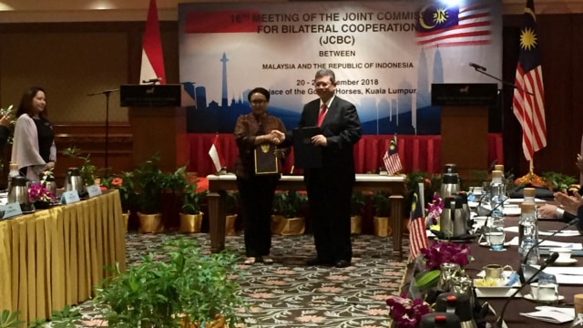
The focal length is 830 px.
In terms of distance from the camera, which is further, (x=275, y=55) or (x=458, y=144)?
(x=275, y=55)

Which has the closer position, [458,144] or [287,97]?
[458,144]

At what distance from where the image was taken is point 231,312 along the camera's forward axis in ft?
7.77

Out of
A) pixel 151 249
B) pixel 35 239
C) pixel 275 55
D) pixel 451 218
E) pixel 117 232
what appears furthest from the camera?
pixel 275 55

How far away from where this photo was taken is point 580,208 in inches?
147

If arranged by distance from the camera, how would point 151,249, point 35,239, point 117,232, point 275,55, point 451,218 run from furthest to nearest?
point 275,55, point 151,249, point 117,232, point 35,239, point 451,218

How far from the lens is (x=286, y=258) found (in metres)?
7.03

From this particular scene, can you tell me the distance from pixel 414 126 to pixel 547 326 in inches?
332

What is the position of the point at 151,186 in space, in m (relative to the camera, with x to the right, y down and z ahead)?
(-1.41, 0.23, 8.42)

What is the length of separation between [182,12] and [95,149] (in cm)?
235

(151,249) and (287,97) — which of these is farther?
(287,97)

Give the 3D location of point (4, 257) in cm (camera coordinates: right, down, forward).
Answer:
(-144, 47, 416)

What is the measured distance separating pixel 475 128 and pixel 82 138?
604 centimetres

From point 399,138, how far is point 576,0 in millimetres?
2966

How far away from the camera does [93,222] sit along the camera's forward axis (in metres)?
5.40

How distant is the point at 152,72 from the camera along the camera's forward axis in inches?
418

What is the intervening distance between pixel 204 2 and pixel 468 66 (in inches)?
136

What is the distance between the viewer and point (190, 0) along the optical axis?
1125 centimetres

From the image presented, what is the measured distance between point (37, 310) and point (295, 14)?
264 inches

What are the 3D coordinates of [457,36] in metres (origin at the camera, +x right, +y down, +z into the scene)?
(2.04, -1.56, 10.22)

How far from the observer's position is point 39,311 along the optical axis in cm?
454

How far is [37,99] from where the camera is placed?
6.80 m

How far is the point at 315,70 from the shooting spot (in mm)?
10516
